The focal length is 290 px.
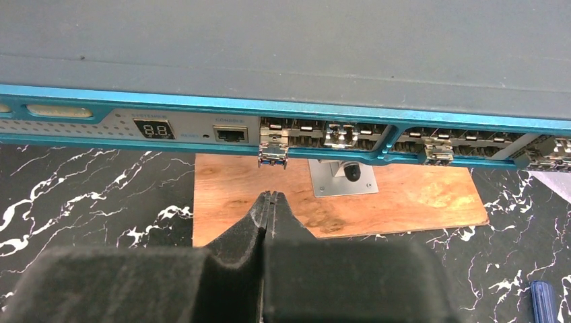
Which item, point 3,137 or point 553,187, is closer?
point 3,137

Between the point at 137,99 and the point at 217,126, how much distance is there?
0.035 meters

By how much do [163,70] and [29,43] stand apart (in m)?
0.060

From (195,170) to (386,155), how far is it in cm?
32.8

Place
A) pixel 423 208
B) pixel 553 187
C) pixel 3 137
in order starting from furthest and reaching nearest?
pixel 553 187, pixel 423 208, pixel 3 137

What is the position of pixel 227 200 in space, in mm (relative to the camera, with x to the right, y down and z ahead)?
(-82, 50, 410)

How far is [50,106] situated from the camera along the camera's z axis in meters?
0.118

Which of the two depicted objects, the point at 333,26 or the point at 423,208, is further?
the point at 423,208

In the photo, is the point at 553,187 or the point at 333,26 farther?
the point at 553,187

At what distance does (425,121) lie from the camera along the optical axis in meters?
0.122

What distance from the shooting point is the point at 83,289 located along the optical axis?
3.1 centimetres

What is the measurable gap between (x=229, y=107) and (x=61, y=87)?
0.068m

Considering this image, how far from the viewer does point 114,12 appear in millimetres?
137

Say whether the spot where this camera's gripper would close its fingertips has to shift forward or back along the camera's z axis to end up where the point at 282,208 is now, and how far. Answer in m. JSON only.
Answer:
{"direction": "back", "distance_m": 0.033}

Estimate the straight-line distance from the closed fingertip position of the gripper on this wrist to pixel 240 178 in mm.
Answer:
284

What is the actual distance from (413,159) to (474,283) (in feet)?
1.197

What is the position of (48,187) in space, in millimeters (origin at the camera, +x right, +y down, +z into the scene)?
(-332, 32, 403)

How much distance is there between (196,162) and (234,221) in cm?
10.7

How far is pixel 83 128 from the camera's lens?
0.441 feet

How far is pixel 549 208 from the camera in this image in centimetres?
47.8

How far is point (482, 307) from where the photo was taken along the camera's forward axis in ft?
1.293

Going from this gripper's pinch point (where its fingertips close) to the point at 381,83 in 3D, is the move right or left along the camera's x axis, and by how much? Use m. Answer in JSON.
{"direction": "right", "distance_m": 0.050}

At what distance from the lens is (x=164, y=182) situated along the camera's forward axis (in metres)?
0.424

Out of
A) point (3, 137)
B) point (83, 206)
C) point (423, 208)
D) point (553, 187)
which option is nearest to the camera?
point (3, 137)

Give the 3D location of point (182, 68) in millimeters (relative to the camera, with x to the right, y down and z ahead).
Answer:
(-44, -41, 124)

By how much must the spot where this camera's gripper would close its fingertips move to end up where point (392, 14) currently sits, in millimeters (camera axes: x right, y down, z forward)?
(64, -97, 3)

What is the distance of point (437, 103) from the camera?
12.6 centimetres
